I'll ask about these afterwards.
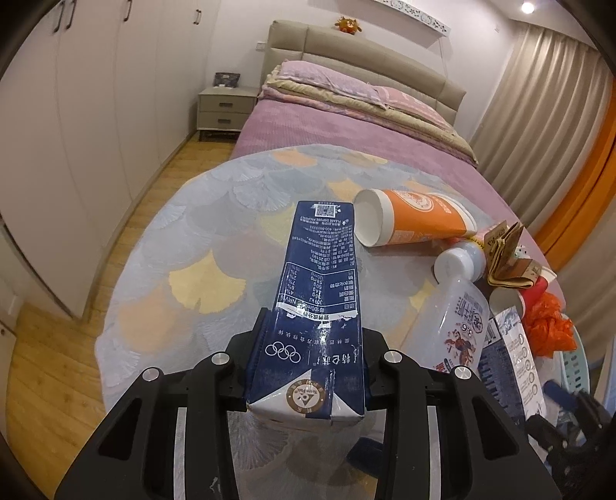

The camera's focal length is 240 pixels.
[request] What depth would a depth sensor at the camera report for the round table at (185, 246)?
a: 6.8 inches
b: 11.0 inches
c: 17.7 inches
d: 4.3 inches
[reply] a
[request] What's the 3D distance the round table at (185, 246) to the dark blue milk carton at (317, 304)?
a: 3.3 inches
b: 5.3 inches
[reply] b
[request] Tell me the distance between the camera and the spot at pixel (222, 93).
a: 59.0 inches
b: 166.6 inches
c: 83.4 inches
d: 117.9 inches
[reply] a
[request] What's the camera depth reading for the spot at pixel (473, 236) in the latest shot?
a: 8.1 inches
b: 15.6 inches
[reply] a
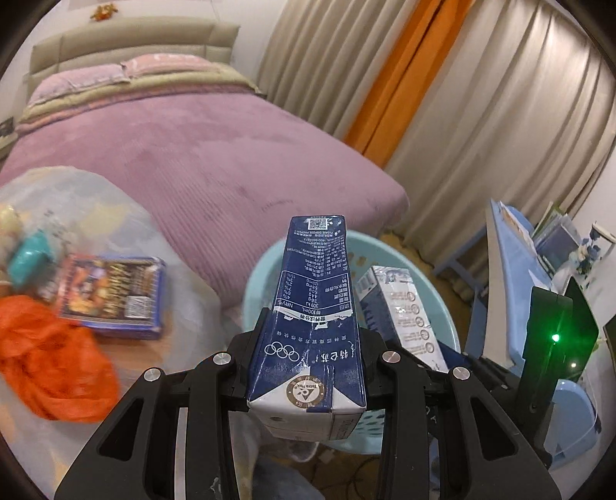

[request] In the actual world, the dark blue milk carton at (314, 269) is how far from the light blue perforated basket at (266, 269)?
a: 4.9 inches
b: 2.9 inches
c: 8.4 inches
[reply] a
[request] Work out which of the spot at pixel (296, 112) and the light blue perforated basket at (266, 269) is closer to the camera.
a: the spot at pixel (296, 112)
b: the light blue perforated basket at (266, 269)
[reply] b
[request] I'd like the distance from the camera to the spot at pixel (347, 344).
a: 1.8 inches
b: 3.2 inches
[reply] b
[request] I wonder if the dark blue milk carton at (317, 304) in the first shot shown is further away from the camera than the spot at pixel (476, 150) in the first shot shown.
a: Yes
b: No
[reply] b
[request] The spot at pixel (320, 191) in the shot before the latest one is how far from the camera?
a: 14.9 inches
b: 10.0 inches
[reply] b
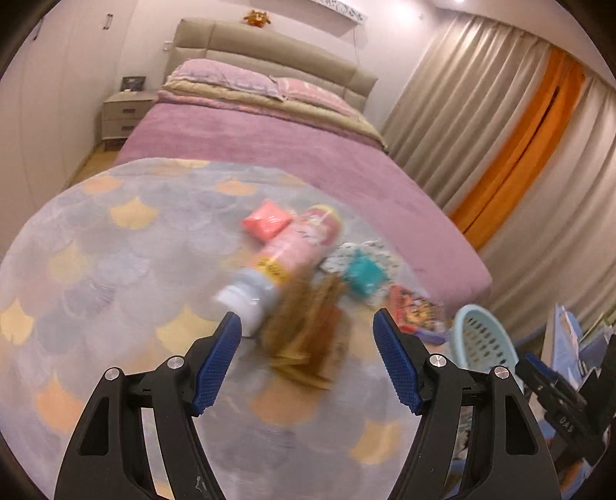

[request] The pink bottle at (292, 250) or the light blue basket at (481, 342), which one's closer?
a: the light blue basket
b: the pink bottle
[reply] b
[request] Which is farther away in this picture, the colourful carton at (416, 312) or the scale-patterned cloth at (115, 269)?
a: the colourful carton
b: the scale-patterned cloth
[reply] a
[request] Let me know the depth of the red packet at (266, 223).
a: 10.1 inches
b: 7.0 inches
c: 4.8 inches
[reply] a
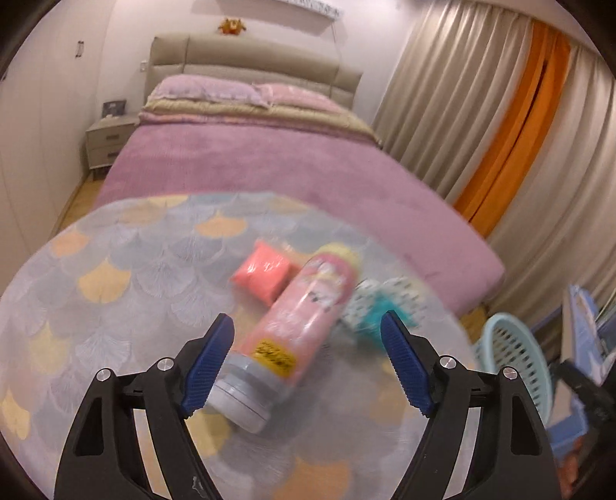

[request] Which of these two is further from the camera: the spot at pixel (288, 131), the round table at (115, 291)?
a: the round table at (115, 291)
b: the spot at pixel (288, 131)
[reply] b
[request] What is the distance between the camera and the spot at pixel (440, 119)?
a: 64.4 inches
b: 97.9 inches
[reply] a
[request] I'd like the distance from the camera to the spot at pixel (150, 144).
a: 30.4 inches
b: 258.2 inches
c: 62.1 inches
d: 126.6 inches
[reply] a
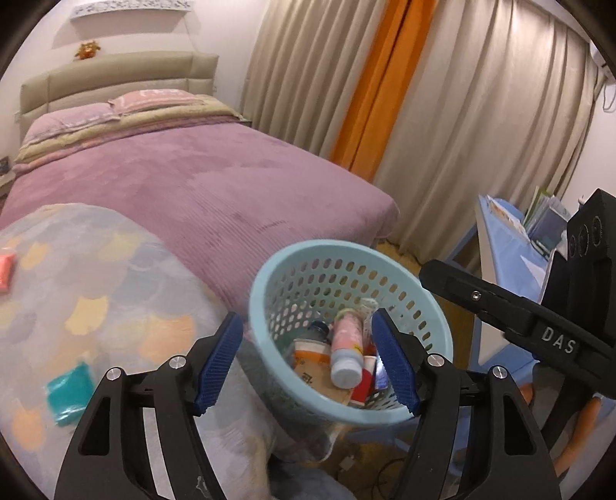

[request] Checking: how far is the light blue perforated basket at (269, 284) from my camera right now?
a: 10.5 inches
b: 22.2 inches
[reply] a
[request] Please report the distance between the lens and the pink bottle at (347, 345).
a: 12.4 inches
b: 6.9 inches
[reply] a
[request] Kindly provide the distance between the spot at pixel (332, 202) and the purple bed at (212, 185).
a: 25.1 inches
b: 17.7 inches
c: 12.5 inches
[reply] b
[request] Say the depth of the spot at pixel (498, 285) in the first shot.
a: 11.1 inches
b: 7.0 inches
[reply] b
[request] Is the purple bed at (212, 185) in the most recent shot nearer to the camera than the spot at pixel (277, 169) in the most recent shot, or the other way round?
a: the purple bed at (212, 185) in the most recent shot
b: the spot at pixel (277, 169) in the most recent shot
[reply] a
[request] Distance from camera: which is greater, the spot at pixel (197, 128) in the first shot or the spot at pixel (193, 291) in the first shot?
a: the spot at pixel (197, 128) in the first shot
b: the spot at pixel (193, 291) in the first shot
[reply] a
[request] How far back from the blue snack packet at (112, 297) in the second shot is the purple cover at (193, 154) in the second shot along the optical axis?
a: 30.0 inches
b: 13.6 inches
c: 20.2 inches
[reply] c
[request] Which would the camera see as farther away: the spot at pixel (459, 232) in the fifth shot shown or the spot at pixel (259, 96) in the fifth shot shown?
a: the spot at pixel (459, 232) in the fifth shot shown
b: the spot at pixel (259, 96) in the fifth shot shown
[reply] b
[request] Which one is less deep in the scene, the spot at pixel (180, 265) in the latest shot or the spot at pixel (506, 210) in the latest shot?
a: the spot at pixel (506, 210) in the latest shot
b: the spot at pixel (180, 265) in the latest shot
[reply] b
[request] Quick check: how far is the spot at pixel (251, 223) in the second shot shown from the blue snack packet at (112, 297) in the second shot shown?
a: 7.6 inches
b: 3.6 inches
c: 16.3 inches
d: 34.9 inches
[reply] c
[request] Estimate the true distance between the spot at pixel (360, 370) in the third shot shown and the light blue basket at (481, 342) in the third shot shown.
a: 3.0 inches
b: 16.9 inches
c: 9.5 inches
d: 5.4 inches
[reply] b
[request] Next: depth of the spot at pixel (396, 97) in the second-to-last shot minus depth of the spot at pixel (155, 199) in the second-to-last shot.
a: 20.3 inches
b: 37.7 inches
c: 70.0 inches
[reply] c
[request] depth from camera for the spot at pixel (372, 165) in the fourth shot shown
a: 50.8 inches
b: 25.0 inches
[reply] a
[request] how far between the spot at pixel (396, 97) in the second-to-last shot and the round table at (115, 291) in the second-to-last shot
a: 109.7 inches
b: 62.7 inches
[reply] a
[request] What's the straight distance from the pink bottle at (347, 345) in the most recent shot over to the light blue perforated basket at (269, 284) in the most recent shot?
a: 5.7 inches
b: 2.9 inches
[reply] a
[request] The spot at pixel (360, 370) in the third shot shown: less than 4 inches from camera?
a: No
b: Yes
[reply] a
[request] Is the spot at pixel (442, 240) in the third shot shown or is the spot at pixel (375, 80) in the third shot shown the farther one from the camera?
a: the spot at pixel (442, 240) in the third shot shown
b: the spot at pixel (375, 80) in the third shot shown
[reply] b
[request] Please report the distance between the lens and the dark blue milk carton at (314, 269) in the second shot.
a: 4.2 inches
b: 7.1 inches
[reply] a
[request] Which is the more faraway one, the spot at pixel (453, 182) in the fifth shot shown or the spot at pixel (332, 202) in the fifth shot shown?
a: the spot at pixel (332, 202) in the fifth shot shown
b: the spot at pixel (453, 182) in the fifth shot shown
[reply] b
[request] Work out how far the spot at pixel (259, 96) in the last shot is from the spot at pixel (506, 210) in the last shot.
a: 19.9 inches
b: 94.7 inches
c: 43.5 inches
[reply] b
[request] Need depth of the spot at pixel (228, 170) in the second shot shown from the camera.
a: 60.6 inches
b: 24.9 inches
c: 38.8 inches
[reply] b
